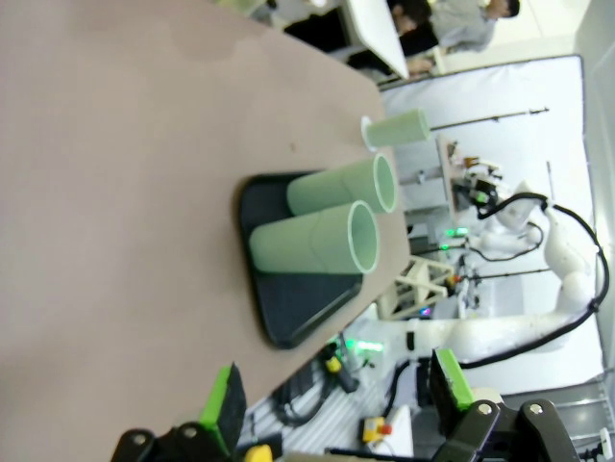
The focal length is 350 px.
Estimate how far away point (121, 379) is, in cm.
29.4
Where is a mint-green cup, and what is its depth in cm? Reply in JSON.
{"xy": [330, 241], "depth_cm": 39.4}
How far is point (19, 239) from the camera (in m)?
0.23
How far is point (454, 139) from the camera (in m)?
2.68
